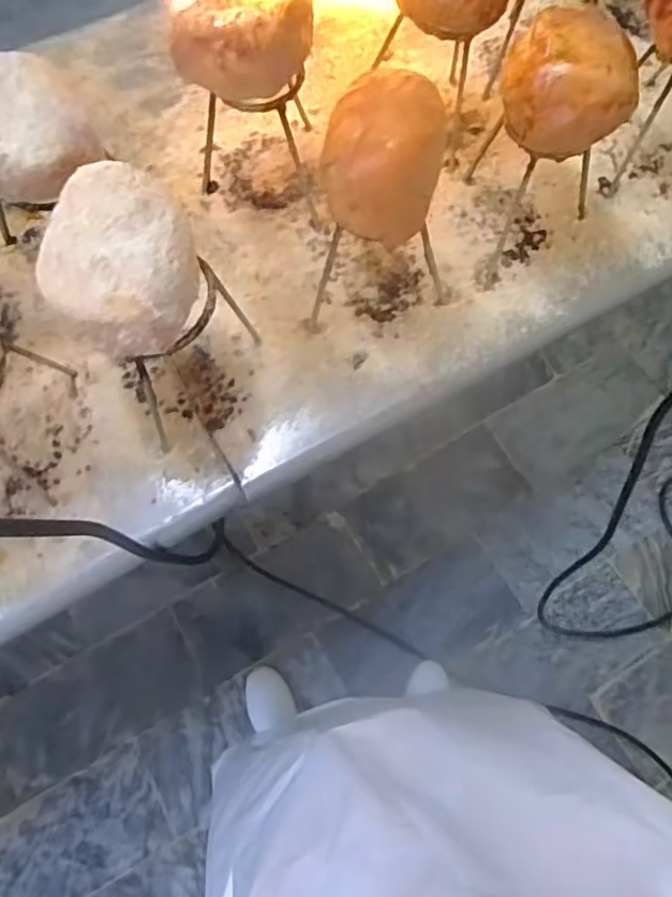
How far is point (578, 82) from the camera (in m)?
0.538
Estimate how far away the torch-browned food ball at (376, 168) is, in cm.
54.2
